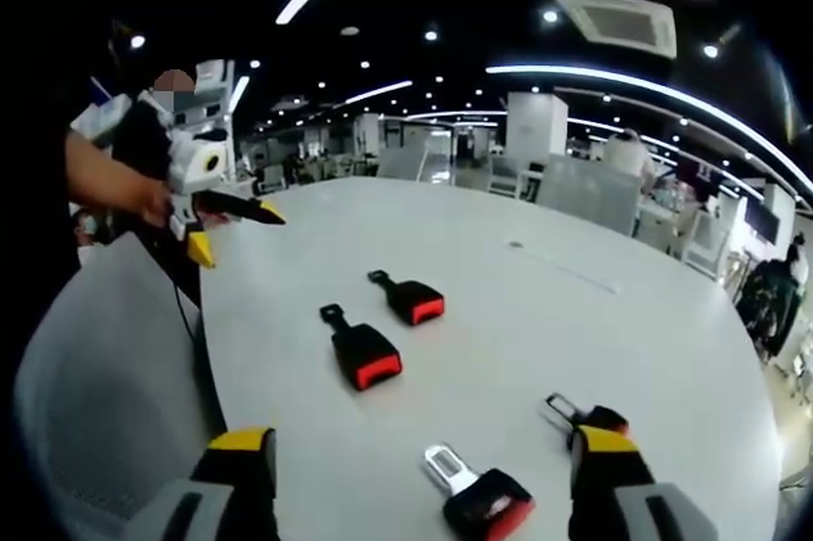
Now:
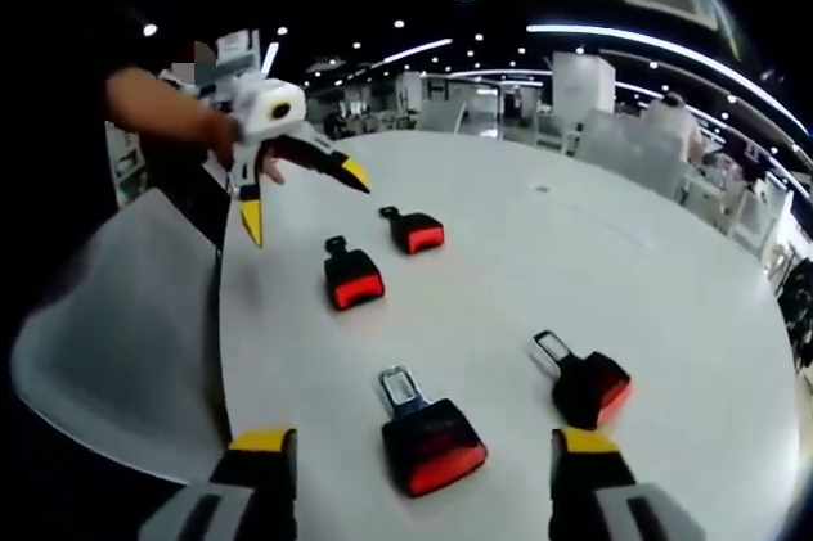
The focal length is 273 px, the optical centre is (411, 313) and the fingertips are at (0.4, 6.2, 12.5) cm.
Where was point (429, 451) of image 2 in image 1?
[492, 516]
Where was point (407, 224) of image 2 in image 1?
[406, 294]
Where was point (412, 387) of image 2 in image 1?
[457, 461]
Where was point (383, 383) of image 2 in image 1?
[429, 461]
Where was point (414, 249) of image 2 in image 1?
[418, 321]
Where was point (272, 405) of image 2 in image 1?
[327, 497]
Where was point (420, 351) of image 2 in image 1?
[447, 424]
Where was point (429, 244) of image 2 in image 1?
[430, 315]
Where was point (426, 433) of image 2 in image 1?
[485, 502]
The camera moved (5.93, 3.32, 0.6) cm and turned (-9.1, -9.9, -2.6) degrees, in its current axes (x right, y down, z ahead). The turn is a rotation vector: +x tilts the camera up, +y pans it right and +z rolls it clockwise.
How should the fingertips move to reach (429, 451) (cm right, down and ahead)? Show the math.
In image 1: (492, 516)
Lens distortion: too large to triangulate
Depth by eye ≈ 12.5 cm
Right of the camera ≈ 0.9 cm
Down from the camera ≈ 7.0 cm
Offset = (right, down, depth) - fingertips = (0.9, 7.0, 12.5) - (0.4, 6.2, 12.5) = (0.5, 0.8, 0.0) cm
Between the fingers? yes
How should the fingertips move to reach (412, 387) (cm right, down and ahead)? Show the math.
In image 1: (457, 461)
Lens distortion: large, but it has little effect on this depth
Corrected for the turn = (457, 461) rotated by (9.1, 9.9, 2.6) degrees = (497, 417)
Shift in x = 497 - 412 = 85 px
Pixels from centre = 497 - 411 = 86 px
Depth = (focal length · move right - pixels from centre · move ahead) / shift = (273 · 5.93 - 86 · 0.6) / 85 = (1618.89 - 51.6) / 85 = 1567.29 / 85 = 18.4 cm
Right of the camera ≈ 0.0 cm
Down from the camera ≈ 5.2 cm
Offset = (right, down, depth) - fingertips = (0.0, 5.2, 18.4) - (0.4, 6.2, 12.5) = (-0.4, -1.0, 5.9) cm
Between the fingers? no
